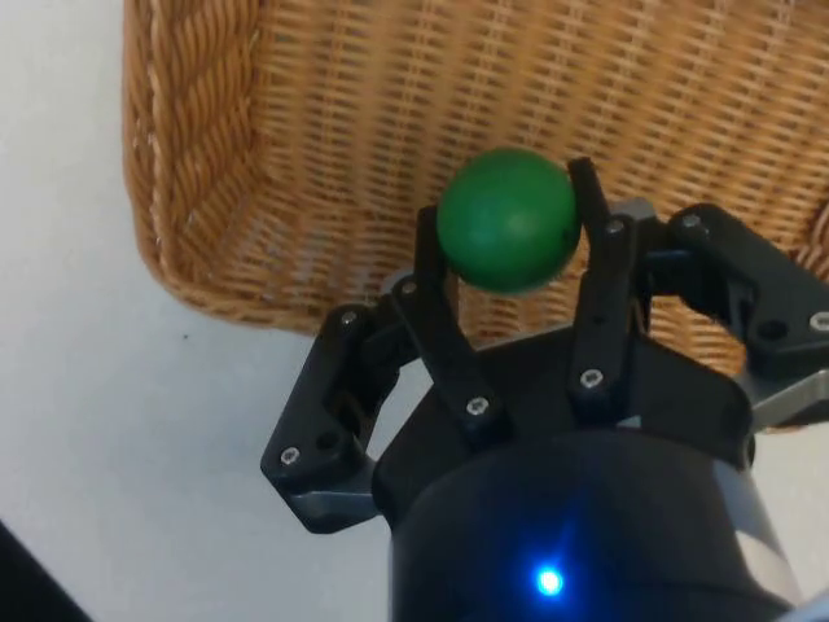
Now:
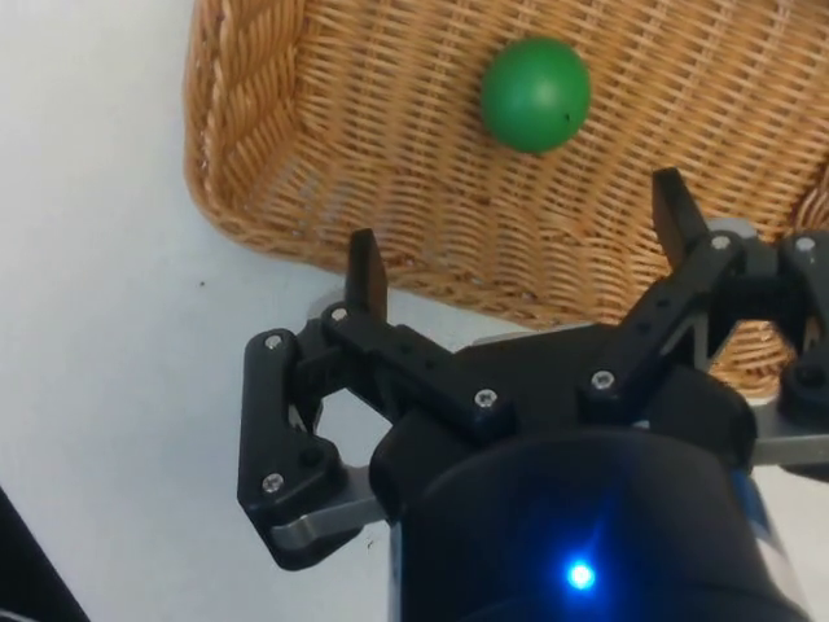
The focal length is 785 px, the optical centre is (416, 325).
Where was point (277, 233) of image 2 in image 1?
[244, 302]
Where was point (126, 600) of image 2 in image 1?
out of view
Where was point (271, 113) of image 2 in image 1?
[228, 171]
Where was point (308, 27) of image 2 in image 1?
[258, 77]
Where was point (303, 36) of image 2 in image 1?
[254, 87]
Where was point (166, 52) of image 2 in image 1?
[113, 111]
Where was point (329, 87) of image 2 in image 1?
[288, 137]
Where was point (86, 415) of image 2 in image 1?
[87, 466]
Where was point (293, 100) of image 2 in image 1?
[252, 152]
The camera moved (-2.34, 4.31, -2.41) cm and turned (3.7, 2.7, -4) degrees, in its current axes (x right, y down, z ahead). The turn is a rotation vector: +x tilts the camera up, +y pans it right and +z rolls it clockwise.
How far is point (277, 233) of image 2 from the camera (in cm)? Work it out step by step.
Match in image 1: (244, 302)
Lens distortion: small
With the camera's turn undone = (244, 302) rotated by (-3.7, -2.7, 4) degrees = (205, 339)
Disparity in y = 339 - 233 = 106 px
Pixels from centre = 339 - 325 = 14 px
Depth = (focal length * move down - pixels from centre * move ahead) / disparity = (785 * 4.31 - 14 * (-2.41)) / 106 = (3383.35 - (-33.74)) / 106 = 3417.09 / 106 = 32.2 cm
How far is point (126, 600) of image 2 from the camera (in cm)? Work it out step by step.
Match in image 1: out of view, so can't triangulate
Depth ≈ 56.9 cm
